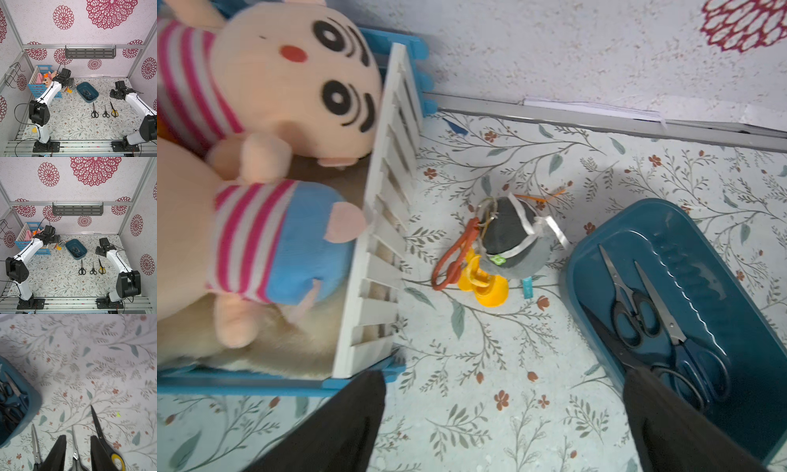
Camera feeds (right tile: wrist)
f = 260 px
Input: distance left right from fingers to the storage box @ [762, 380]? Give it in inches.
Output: right 10 inches
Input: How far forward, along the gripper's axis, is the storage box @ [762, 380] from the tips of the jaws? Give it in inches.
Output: 5 inches
